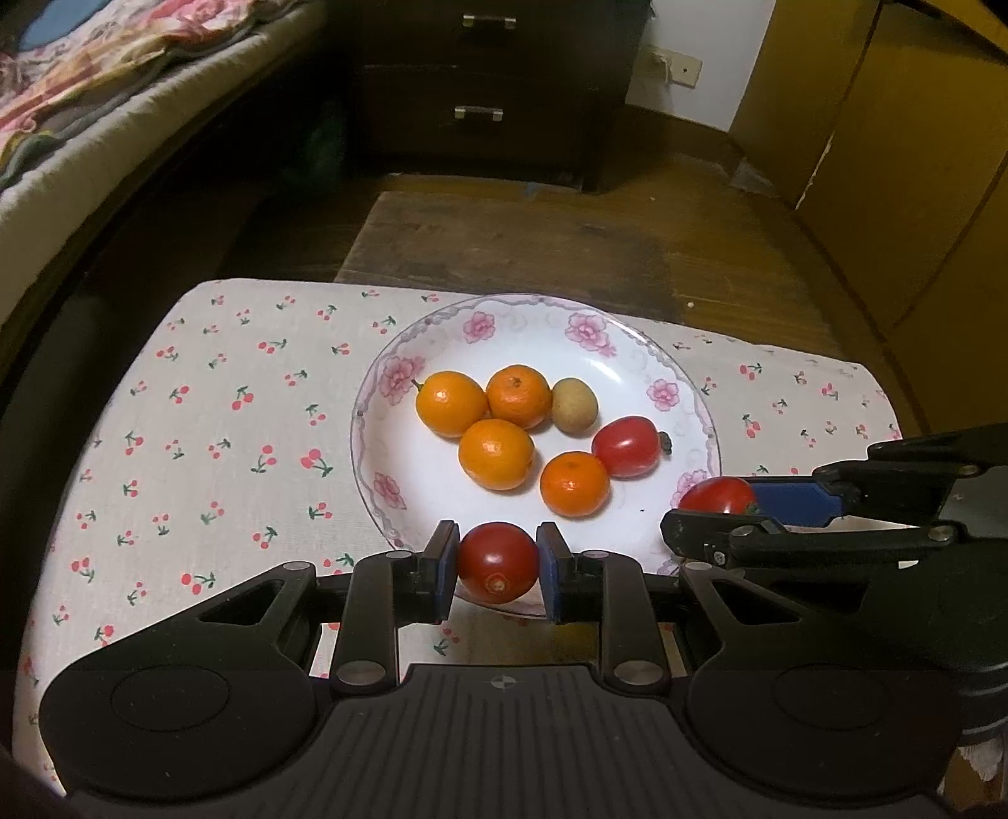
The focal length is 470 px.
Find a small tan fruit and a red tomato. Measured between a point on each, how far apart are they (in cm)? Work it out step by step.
Small tan fruit: at (573, 405), depth: about 24.2 cm
Red tomato: at (498, 561), depth: about 13.9 cm
Offset across the image: about 6.4 cm
Depth offset = 24.2 - 13.9 = 10.3 cm
Total distance = sqrt(offset across the image^2 + depth offset^2) = sqrt(6.4^2 + 10.3^2) = 12.1 cm
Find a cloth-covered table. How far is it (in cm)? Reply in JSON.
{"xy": [208, 441], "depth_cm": 23.2}
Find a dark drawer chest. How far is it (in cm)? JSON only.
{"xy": [479, 87], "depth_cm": 72.2}
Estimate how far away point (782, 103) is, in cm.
81.3
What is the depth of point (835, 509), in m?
0.133
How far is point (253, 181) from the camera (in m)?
0.489
